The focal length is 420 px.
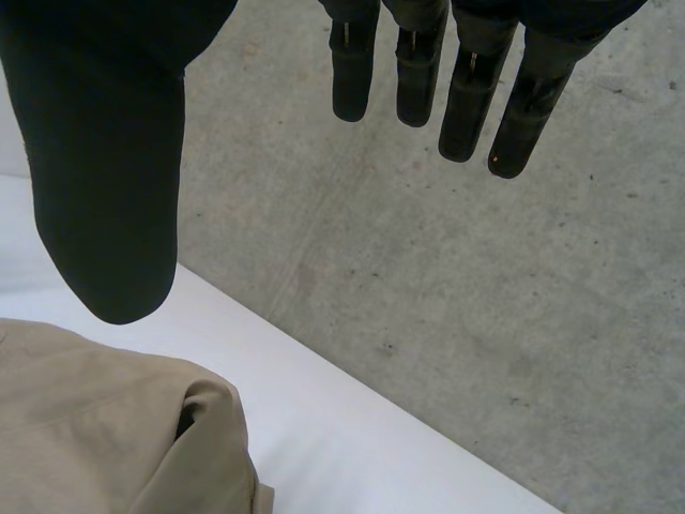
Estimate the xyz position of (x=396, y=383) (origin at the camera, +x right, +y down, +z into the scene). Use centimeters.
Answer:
(9.4, 21.2, 68.7)

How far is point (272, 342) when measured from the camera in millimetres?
684

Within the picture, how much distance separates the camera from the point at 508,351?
0.636 meters

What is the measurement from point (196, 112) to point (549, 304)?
0.686 m

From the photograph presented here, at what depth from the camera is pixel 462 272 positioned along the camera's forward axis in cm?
65.1

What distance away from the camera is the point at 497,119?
626mm

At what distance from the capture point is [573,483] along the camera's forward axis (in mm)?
615

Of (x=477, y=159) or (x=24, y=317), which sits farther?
(x=477, y=159)

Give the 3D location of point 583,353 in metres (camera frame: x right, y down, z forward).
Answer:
(0.354, 0.145, 0.605)

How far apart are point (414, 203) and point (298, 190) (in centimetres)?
20.1

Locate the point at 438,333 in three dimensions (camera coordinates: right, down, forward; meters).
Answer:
(0.157, 0.126, 0.666)

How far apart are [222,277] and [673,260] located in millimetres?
701

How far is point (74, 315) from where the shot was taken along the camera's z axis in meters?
0.511

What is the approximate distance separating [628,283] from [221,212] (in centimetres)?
65.9

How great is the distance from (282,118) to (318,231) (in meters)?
0.208

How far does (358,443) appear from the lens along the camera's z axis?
1.710 ft

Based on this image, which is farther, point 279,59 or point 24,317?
point 279,59

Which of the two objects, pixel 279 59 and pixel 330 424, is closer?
pixel 330 424

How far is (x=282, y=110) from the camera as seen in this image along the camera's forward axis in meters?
0.731

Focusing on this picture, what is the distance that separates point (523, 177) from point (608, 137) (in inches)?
4.74

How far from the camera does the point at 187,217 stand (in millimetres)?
794
